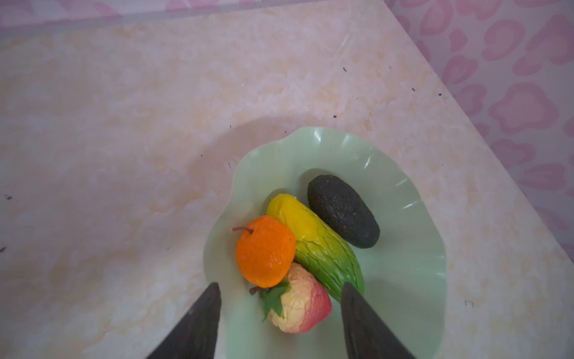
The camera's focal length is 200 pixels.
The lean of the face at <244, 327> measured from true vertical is 41°.
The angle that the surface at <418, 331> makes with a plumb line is 38°.
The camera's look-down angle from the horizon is 64°.
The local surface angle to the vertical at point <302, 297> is 88°.
